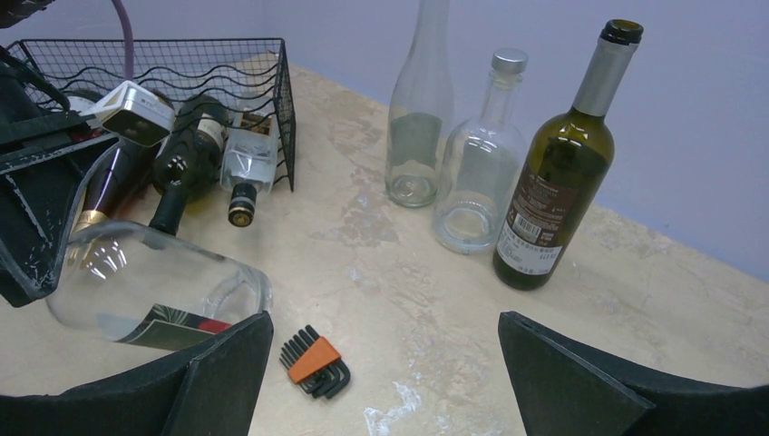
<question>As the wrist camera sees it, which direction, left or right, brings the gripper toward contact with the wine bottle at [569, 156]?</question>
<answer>right</answer>
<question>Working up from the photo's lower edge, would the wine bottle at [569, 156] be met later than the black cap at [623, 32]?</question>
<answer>no</answer>
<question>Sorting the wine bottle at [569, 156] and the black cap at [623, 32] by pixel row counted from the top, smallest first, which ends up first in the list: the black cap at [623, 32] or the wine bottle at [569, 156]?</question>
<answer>the black cap</answer>
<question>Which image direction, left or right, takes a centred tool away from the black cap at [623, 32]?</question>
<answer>left</answer>
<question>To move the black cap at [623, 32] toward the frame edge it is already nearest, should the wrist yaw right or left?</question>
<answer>left</answer>
